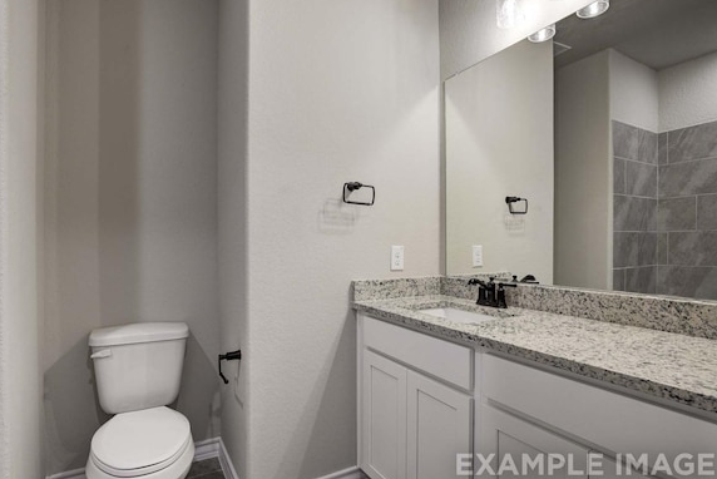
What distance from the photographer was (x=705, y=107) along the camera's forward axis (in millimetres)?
1220

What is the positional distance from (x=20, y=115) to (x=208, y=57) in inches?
40.6

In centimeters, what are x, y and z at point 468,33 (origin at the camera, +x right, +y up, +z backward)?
(56, 106, -194)

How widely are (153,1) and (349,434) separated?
243cm

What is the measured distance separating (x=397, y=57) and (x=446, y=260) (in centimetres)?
110

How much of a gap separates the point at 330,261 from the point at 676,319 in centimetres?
126

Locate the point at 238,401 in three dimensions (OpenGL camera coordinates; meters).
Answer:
(-0.56, -0.75, -1.71)

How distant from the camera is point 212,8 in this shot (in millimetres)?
2087

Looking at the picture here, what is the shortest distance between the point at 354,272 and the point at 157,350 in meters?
1.02

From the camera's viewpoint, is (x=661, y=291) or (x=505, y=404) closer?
(x=505, y=404)

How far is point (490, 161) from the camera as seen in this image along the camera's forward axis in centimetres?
192

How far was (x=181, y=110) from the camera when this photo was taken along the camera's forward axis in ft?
6.57

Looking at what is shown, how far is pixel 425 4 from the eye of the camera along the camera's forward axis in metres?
2.05

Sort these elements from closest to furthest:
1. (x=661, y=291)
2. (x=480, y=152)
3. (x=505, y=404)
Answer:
(x=505, y=404) → (x=661, y=291) → (x=480, y=152)

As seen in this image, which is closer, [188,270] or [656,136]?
[656,136]

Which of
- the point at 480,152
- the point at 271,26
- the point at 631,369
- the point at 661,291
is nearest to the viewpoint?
the point at 631,369

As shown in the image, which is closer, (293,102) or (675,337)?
(675,337)

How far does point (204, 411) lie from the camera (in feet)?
6.77

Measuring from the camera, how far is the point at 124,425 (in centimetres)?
153

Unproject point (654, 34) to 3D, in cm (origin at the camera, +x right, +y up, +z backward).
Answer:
(104, 72, -136)

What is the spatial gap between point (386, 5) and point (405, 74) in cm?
35

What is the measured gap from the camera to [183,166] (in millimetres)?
2003

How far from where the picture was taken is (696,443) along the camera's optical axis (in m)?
0.76
